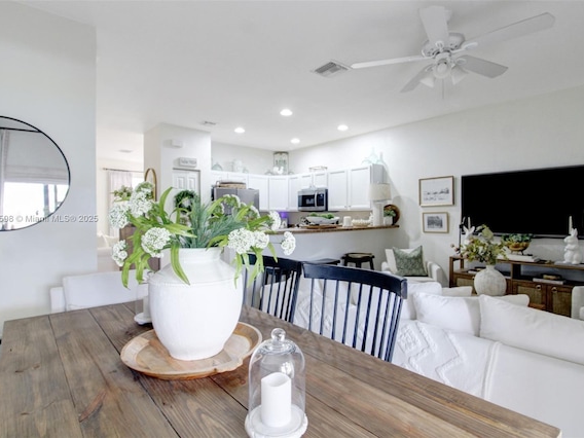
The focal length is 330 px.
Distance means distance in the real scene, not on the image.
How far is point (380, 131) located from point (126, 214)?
537cm

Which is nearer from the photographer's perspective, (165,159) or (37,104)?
(37,104)

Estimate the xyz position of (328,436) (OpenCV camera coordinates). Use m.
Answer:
(0.08, 0.47, 0.71)

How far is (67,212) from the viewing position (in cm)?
239

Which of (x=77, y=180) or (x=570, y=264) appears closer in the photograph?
(x=77, y=180)

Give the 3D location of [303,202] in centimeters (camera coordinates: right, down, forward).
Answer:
(24, -34, 660)

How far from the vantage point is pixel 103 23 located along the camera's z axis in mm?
2469

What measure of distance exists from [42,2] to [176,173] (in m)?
3.14

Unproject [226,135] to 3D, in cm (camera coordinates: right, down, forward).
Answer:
(-118, -152, 595)

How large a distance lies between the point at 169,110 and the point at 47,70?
2222 millimetres

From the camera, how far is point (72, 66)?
2.41m

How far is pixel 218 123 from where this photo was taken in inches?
204

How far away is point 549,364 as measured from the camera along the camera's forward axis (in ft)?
4.29

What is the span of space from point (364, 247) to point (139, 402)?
4.52m

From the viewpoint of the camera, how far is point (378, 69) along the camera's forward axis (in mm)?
3242

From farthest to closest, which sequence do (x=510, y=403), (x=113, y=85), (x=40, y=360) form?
(x=113, y=85), (x=510, y=403), (x=40, y=360)

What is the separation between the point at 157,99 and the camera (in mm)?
4060

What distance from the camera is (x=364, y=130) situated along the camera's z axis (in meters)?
5.75

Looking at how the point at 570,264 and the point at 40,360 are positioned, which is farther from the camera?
the point at 570,264

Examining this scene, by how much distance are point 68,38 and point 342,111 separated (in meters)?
3.25

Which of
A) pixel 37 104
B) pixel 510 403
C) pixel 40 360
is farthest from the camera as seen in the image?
pixel 37 104

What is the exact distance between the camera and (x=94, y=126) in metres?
2.48

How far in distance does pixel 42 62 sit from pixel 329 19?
80.6 inches
